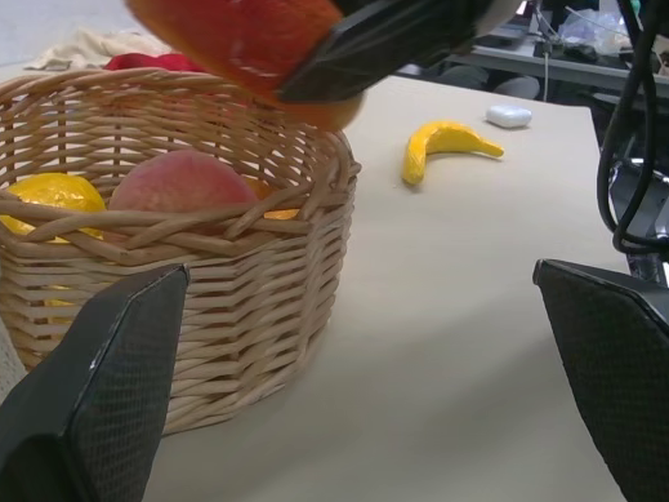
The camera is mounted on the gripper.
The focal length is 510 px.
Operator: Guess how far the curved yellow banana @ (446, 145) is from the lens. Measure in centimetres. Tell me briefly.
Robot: That's 54.3 cm.
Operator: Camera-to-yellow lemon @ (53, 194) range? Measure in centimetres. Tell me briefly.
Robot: Roughly 25.6 cm.
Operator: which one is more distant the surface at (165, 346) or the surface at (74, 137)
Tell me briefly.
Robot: That would be the surface at (74, 137).
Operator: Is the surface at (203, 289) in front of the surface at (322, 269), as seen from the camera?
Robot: yes
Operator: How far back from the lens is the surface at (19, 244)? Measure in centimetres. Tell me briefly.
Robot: Roughly 16.3 cm from the viewpoint.
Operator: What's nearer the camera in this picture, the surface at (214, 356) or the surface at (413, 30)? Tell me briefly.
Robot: The nearer one is the surface at (413, 30).
